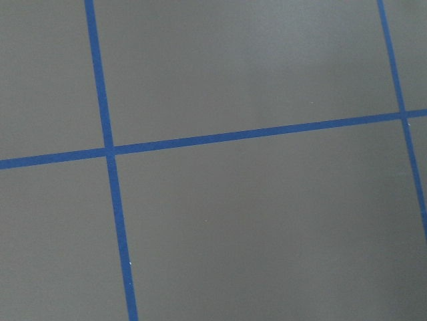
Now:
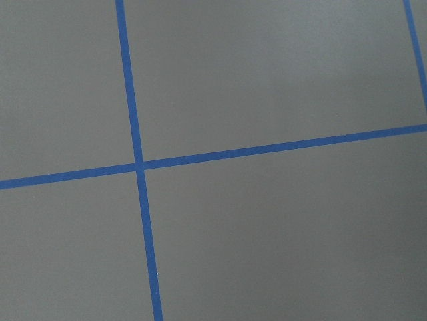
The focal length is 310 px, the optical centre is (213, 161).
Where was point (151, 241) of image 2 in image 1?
[123, 229]
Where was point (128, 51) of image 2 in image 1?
[97, 30]
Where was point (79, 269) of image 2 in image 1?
[44, 260]
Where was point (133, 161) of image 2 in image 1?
[102, 146]
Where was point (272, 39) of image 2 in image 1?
[248, 24]
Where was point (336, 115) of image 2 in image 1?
[311, 101]
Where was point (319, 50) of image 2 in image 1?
[295, 36]
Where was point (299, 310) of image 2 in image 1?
[275, 296]
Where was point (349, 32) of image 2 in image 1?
[324, 19]
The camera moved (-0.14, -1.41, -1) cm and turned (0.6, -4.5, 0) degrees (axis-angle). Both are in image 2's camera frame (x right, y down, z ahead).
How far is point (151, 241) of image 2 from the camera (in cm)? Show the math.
Match in image 1: (123, 229)
Lens distortion: small
Without the rotation = (123, 229) rotated by (-0.6, 4.5, 0) degrees = (149, 231)
Shift in y = 231 - 241 = -10 px
Pixels from centre = 231 - 161 = 70 px
Depth = (focal length · move down - pixels from centre · move ahead) / shift = (310 · (-1.41) - 70 · (-1)) / (-10) = (-437.1 - (-70)) / (-10) = -367.1 / (-10) = 36.7 cm
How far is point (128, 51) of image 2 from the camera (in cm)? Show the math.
Match in image 1: (97, 30)
Lens distortion: small
Without the rotation = (97, 30) rotated by (-0.6, 4.5, 0) degrees = (124, 37)
Shift in y = 37 - 51 = -14 px
Pixels from centre = 37 - 161 = -124 px
Depth = (focal length · move down - pixels from centre · move ahead) / shift = (310 · (-1.41) - (-124) · (-1)) / (-14) = (-437.1 - 124) / (-14) = -561.1 / (-14) = 40.1 cm
